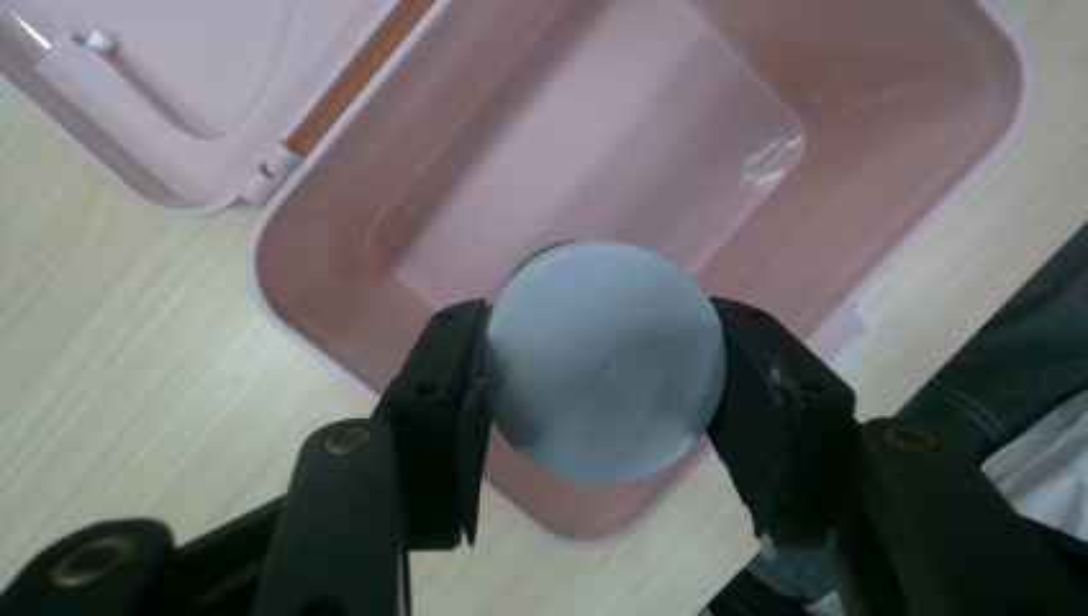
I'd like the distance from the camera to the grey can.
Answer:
84 mm
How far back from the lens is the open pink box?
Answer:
184 mm
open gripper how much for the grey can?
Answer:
37 mm
